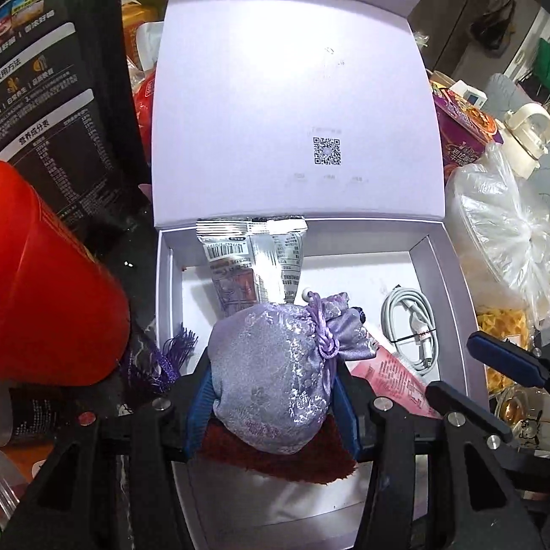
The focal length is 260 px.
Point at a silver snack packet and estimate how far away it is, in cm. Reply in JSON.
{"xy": [254, 258], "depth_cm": 14.4}
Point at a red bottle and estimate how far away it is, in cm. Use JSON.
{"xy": [55, 295], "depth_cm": 9.0}
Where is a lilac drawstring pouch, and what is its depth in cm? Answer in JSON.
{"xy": [271, 354], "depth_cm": 9.3}
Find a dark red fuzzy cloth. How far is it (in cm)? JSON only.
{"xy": [323, 461], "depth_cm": 11.7}
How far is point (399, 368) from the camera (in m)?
0.174
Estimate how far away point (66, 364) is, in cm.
11.3
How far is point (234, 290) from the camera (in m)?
0.145
